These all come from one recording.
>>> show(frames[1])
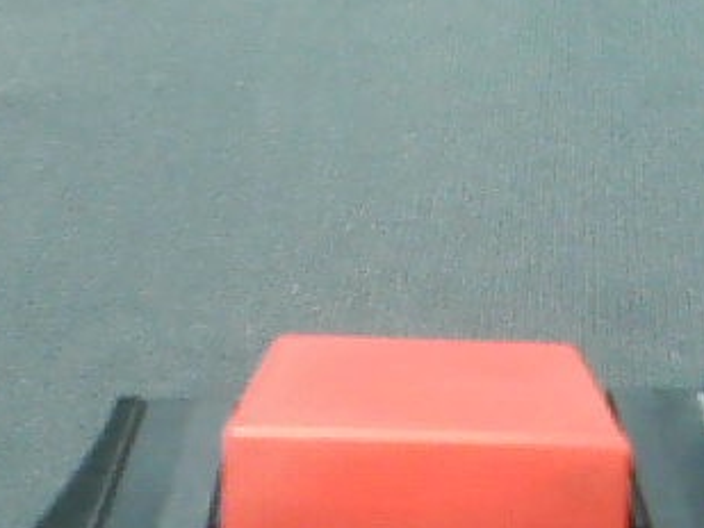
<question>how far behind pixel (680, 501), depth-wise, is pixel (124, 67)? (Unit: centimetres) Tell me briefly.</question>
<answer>From the camera, pixel (124, 67) is more distant than pixel (680, 501) by 57.3 centimeters.</answer>
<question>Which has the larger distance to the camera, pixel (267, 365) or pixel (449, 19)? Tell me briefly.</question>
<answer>Between pixel (267, 365) and pixel (449, 19), the one lying at greater depth is pixel (449, 19).</answer>
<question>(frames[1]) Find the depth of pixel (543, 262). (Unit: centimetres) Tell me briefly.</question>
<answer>Looking through the camera, pixel (543, 262) is about 50.4 centimeters away.</answer>
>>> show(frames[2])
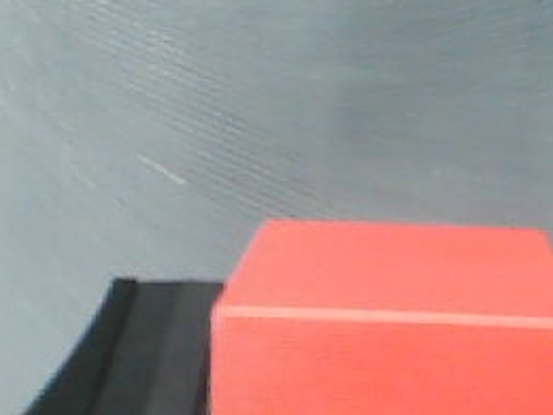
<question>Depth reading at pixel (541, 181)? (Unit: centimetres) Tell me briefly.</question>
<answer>From where the picture was taken, pixel (541, 181) is about 18.8 centimeters away.</answer>
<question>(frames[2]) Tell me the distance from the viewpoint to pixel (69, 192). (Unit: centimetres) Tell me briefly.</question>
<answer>From where the picture was taken, pixel (69, 192) is about 19.9 centimeters away.</answer>
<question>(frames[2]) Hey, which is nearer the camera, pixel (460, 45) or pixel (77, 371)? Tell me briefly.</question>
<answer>In the depth comparison of pixel (460, 45) and pixel (77, 371), the closer one is pixel (77, 371).</answer>
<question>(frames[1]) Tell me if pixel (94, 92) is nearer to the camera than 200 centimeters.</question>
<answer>Yep.</answer>
